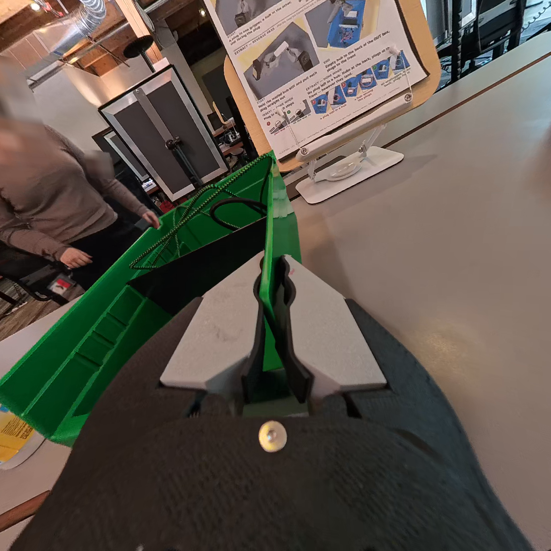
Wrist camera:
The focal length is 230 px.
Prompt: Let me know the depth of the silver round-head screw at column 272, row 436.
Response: about 5.2 cm

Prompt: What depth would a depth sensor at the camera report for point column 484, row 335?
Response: about 20.6 cm

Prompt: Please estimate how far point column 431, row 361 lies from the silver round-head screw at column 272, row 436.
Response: about 21.5 cm

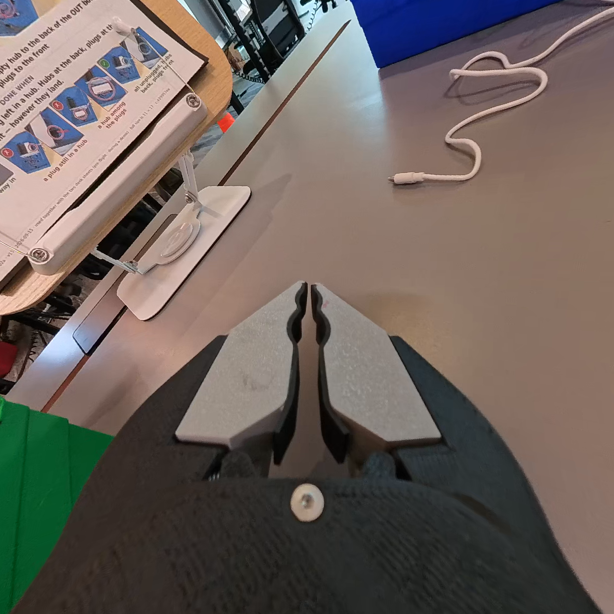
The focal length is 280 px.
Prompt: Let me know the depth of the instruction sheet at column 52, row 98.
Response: about 23.9 cm

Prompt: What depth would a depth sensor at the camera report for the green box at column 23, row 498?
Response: about 14.2 cm

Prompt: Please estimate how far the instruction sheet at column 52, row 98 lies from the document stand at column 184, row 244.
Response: about 17.6 cm

